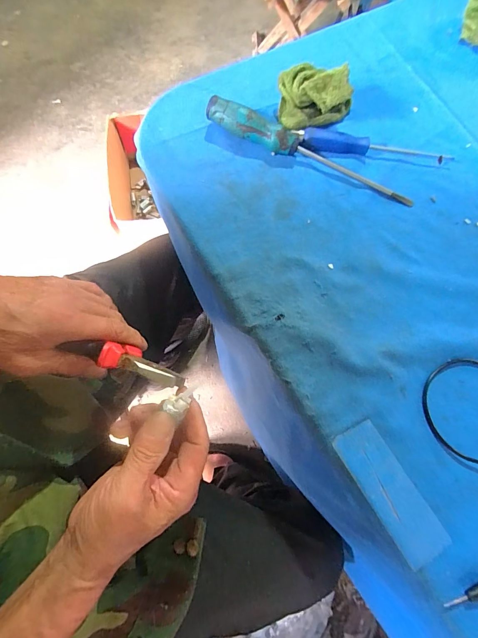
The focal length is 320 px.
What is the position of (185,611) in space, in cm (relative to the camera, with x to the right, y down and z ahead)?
(-5.6, 30.5, 33.8)

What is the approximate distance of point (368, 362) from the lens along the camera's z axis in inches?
11.86

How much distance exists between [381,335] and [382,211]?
14.6 cm

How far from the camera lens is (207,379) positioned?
93.3 centimetres

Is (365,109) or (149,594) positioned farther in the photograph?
(365,109)

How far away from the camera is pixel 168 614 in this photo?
1.072 ft

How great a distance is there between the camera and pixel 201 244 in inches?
13.32

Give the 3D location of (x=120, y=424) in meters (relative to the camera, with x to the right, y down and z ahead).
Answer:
(-0.099, 0.088, 0.272)

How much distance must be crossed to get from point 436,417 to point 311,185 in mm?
271

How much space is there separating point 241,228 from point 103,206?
0.953m

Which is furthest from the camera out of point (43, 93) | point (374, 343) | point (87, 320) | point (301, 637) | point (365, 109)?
point (43, 93)

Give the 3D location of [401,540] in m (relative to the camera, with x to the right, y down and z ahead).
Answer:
(0.133, 0.181, 0.266)

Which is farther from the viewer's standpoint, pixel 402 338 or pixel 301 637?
pixel 301 637

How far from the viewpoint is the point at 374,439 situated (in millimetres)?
288

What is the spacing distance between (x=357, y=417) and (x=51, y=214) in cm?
120.5

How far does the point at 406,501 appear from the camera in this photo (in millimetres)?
274

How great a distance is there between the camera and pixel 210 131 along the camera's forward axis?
1.238ft

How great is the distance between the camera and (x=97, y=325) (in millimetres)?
275

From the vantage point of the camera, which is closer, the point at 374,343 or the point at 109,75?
the point at 374,343

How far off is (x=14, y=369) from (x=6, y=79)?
4.819 feet

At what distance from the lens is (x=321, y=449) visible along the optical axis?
0.965ft

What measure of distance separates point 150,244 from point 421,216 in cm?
38.1

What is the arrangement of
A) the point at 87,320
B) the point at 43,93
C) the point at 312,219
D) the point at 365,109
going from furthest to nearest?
the point at 43,93, the point at 365,109, the point at 312,219, the point at 87,320
